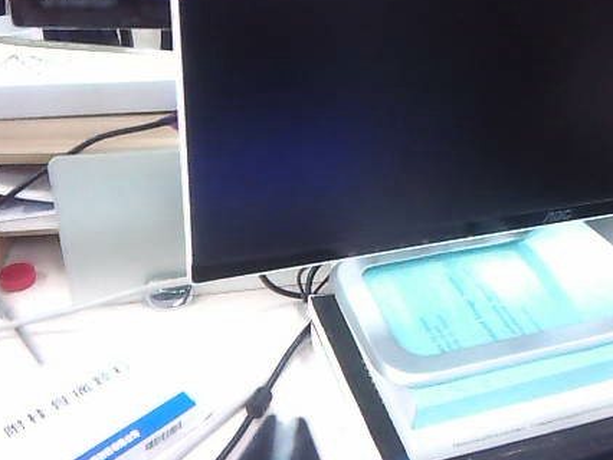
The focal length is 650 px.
Does reaching the books located at (524, 351) mean moving the hand left or right?
right

I need the distance from the fingertips to the monitor located at (481, 32). In cm, please. Leave out the unit.
31.4

10 centimetres forward along the gripper axis — would that still leave it short of the books located at (524, 351)? Answer yes or no.
yes

